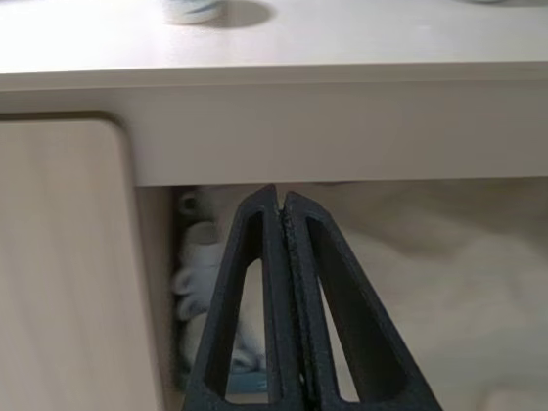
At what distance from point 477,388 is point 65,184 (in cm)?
57.8

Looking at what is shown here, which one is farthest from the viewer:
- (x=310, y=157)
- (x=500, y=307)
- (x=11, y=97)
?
(x=500, y=307)

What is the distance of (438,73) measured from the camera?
482 mm

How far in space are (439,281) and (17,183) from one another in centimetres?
49.5

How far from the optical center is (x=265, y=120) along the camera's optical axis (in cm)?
49.7

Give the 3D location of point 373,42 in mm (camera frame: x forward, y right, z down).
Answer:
(505, 76, -125)

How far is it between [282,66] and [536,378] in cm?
55.8

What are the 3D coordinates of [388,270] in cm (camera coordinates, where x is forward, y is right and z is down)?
(77.7, 13.6, 7.8)

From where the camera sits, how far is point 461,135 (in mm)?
518

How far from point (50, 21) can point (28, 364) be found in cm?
33.5

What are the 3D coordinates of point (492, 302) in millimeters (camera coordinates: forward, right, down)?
(771, 257, 115)

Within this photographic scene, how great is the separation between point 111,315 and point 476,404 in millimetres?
484

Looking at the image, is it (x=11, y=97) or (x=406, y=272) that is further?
(x=406, y=272)

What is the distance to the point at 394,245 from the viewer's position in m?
0.789

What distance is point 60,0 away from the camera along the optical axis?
58.5 cm

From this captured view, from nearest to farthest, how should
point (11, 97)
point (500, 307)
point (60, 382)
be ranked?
point (11, 97)
point (60, 382)
point (500, 307)

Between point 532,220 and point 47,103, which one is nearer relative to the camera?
point 47,103

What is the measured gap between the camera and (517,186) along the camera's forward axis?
2.757ft

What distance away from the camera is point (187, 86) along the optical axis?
47.2cm

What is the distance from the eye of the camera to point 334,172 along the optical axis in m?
0.532

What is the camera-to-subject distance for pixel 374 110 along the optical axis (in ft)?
1.633

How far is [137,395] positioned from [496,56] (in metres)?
0.473

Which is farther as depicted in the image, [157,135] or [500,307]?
[500,307]
